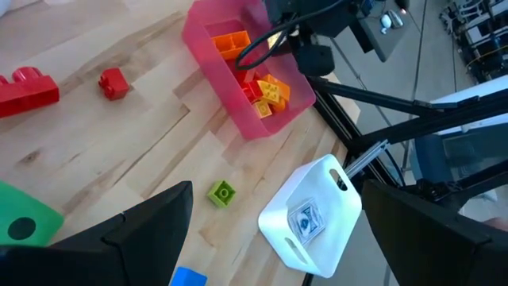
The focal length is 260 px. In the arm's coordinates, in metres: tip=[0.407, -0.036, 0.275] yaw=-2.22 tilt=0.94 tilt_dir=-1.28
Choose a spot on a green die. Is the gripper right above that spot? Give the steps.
Green die: pixel (19, 226)
Spot straight below the gripper: (122, 224)
Offset right in the picture ≈ -0.093 m
Offset up in the picture ≈ -0.009 m
Picture right, in the arm's axes = (cos(yaw), sin(yaw)) = (cos(-2.22), sin(-2.22)) = (-0.605, -0.797)
Picture up, in the arm's axes = (-sin(yaw), cos(yaw)) = (0.797, -0.605)
Move = offset right · picture right + offset up · picture up = -0.093 · (-0.605, -0.797) + (-0.009) · (0.797, -0.605) = (0.049, 0.080) m
New position = tip + move = (0.407, -0.036) + (0.049, 0.080) = (0.456, 0.044) m
Length of the move = √(0.049² + 0.080²) = 0.094 m
Lined up (within 0.02 m)? 0.094 ≥ 0.02, so no
